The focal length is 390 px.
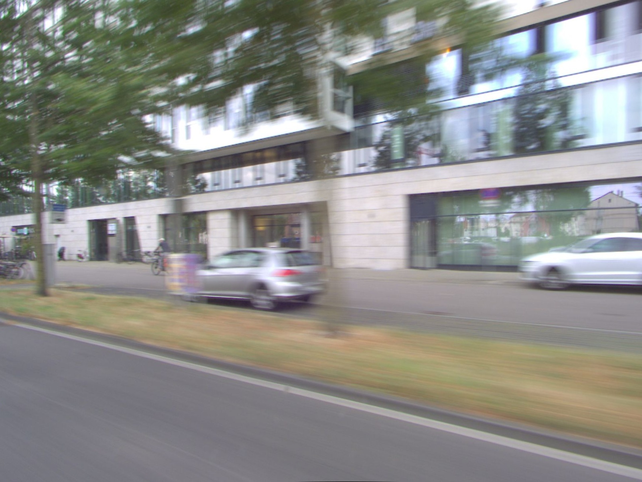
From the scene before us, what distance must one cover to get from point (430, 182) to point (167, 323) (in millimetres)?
14175

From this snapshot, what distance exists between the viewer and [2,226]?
5026 centimetres

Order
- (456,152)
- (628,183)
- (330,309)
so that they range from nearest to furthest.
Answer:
(330,309) < (456,152) < (628,183)

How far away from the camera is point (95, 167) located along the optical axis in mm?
12894

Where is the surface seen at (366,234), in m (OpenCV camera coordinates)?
(2.36, -0.33, 20.35)

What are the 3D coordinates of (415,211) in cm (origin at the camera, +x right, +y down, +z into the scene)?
(461, -141, 1901)

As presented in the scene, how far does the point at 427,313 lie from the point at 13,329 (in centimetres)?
848

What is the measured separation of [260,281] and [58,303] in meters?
4.95

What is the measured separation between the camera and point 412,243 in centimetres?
1935

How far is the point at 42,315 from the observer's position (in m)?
8.59

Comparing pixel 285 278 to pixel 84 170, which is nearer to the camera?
pixel 285 278

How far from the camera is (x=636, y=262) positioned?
1005 cm

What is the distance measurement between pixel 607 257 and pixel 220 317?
1027cm

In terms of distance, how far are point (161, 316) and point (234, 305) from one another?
225cm

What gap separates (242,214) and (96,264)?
12358mm

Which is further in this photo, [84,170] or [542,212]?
[542,212]

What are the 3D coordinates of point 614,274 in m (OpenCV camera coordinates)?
(8.05, 0.88, 10.32)

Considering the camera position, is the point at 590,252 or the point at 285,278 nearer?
the point at 285,278

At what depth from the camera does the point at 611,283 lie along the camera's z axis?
10365mm

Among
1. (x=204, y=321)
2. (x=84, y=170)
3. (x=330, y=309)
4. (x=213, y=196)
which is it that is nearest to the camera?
(x=330, y=309)

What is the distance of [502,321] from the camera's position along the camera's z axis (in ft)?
24.8

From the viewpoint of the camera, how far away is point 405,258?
19.1m

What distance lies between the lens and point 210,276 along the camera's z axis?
33.6ft
